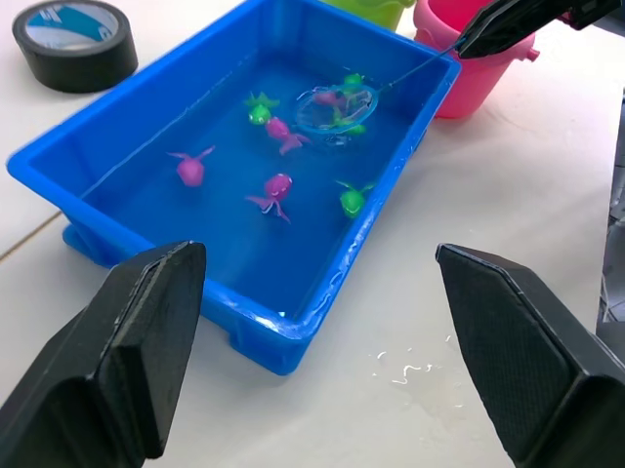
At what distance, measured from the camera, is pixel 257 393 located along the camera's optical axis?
234mm

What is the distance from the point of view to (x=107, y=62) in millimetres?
342

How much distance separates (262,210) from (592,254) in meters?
0.309

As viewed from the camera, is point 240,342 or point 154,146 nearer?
point 240,342

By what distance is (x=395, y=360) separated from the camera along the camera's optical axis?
0.259m

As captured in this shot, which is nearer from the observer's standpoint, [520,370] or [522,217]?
[520,370]

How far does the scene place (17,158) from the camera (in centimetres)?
20.8

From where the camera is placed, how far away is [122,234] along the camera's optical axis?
0.631ft

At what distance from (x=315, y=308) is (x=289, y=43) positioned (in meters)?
0.301

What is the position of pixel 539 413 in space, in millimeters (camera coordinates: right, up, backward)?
(37, -29, -60)

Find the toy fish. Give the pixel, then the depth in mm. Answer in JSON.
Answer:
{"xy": [275, 188], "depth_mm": 289}

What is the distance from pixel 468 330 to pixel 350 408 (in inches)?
7.06

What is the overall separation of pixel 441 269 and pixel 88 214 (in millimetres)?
177

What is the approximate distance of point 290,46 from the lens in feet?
1.262

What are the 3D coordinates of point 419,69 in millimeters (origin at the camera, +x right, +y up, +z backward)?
(100, 145, -346)

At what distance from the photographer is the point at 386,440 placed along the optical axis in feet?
0.758

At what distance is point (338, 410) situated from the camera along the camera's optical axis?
0.236m

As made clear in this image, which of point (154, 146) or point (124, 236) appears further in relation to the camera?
point (154, 146)
